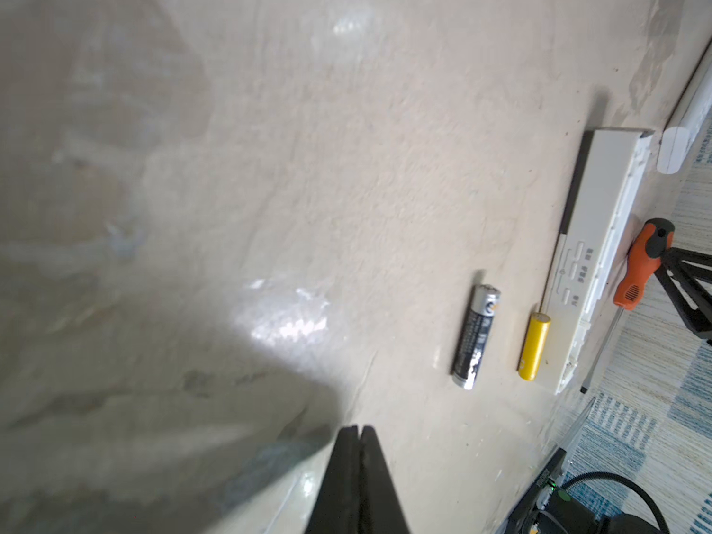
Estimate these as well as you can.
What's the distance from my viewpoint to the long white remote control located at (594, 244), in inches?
6.6in from the camera.
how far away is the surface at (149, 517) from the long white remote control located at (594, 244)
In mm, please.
Just about 205mm.
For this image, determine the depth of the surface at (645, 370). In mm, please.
I'd say 602mm.
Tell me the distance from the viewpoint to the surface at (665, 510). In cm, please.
59.4cm or so.
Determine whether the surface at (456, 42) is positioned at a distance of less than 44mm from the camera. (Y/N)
N
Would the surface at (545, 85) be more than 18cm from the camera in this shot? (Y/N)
N
